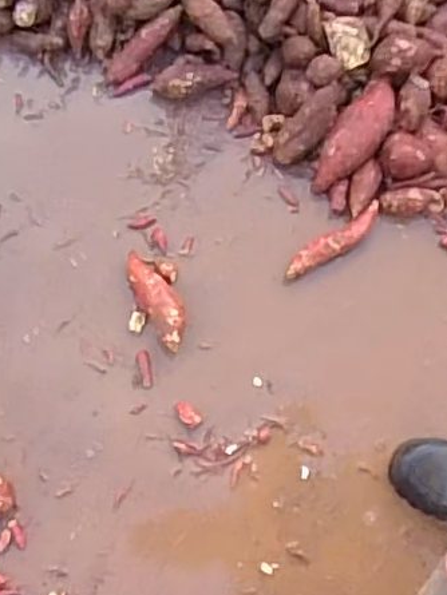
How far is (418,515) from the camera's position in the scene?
49.19 inches

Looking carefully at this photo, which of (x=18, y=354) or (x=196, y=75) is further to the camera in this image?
(x=196, y=75)

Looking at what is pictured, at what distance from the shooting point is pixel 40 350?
1276mm

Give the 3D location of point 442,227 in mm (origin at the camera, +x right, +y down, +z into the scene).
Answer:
(385, -124, 1424)

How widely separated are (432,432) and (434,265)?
29.7 cm

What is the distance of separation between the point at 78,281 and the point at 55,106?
361 mm

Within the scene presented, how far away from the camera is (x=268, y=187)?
1.42 metres

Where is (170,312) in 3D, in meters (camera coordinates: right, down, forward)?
(-0.088, 0.024, 1.270)

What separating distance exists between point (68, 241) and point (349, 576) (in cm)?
71.1

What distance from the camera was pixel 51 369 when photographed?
1266 mm

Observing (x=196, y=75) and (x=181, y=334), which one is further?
(x=196, y=75)

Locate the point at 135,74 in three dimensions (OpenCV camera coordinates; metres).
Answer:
(-0.166, -0.419, 1.454)

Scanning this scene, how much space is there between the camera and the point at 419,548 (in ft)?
4.06

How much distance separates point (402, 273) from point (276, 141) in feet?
1.06

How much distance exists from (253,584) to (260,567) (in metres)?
0.03

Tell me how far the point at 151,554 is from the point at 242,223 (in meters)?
0.58

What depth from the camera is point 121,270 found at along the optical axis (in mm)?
1335

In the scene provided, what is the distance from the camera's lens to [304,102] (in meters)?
1.39

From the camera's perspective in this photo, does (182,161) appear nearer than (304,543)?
No

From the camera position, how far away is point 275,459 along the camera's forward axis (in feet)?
4.13

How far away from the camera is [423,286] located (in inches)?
54.87
